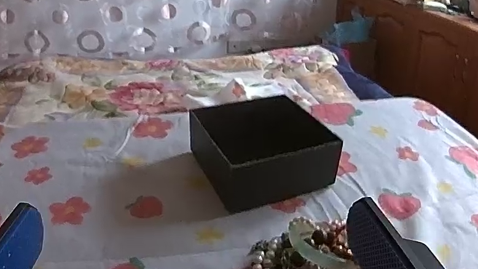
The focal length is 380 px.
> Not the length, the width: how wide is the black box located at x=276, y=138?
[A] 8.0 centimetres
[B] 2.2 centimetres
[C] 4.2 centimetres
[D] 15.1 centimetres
[D]
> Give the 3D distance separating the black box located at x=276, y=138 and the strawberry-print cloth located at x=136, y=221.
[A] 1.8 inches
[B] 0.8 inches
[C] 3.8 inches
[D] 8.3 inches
[D]
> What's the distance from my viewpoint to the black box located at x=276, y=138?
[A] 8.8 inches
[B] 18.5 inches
[B]
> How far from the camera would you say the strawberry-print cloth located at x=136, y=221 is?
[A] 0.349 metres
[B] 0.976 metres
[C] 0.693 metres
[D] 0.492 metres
[A]
